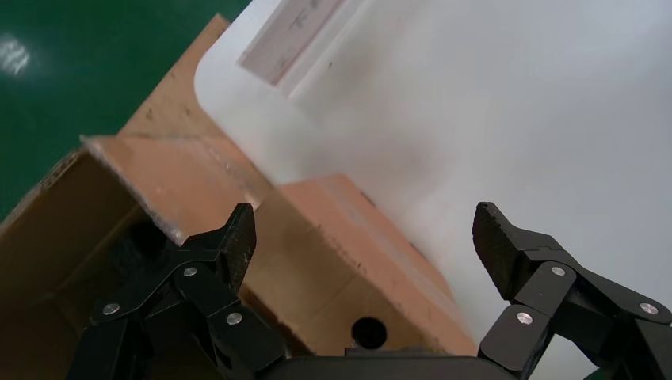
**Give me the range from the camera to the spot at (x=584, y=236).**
40.5 cm

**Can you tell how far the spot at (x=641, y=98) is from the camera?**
37.5 cm

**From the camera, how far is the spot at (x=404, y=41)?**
38.0 cm

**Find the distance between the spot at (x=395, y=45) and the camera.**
38.1 cm

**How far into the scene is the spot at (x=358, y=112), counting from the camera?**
39.7 cm

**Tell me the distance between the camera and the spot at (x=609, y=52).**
36.9 cm

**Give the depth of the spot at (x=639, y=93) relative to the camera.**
37.5 cm

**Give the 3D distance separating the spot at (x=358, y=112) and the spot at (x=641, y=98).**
31.0 cm

